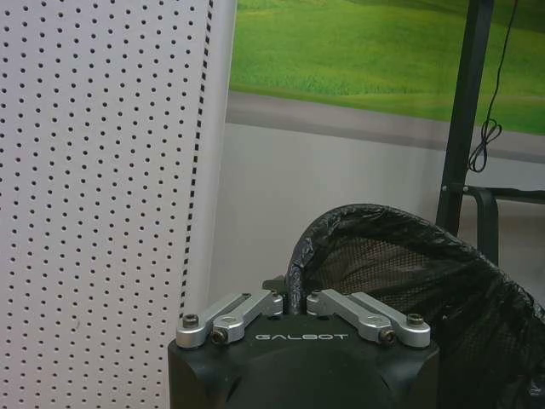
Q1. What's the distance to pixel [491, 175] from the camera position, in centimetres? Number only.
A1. 102.3

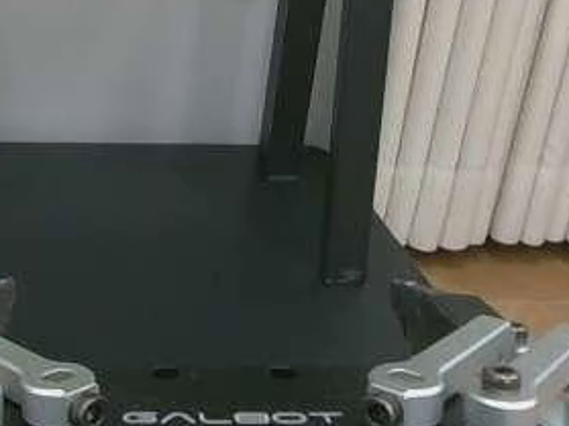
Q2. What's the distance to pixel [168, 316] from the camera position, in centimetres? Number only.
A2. 67.3

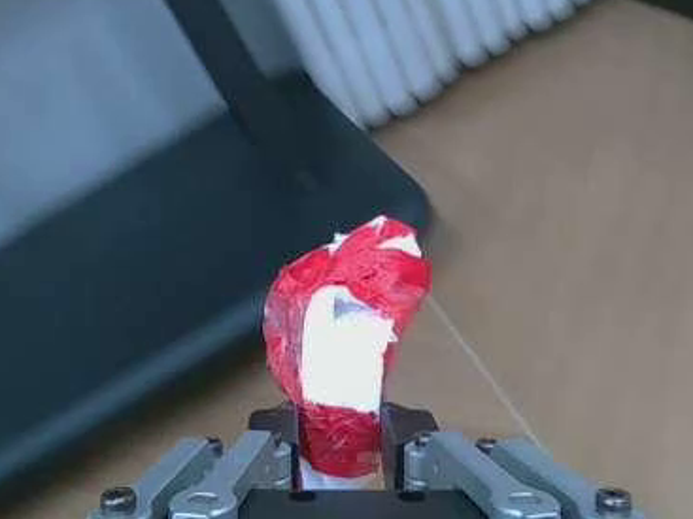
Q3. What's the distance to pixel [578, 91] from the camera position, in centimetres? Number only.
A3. 84.0

